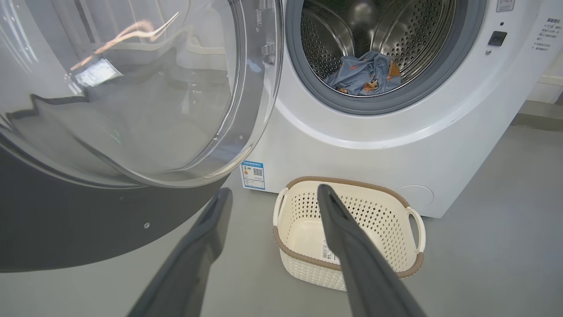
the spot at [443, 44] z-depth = 37.7 centimetres
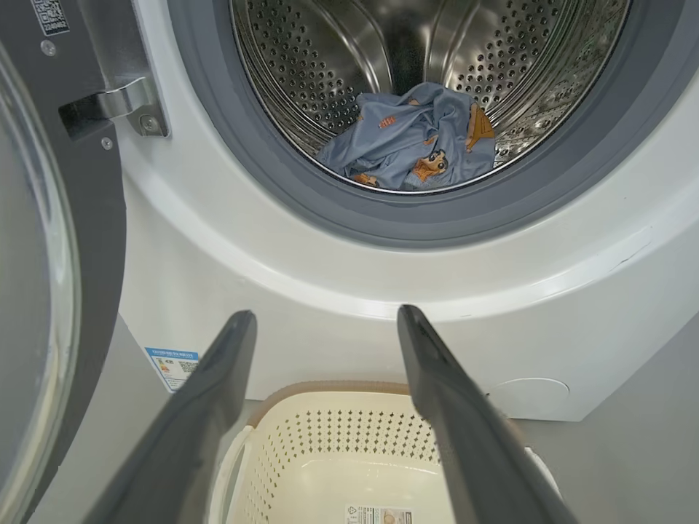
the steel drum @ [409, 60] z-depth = 50.8 centimetres
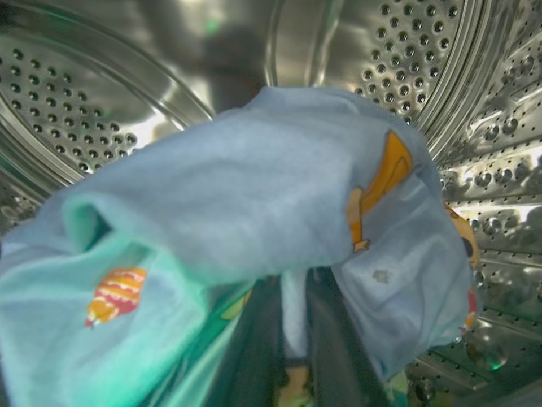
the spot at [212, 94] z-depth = 22.7 centimetres
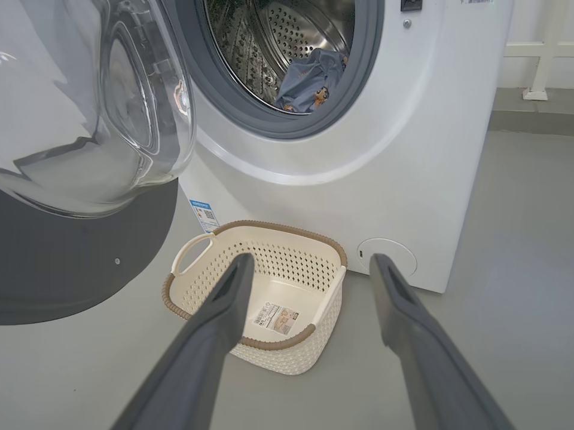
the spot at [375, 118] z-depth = 37.3 centimetres
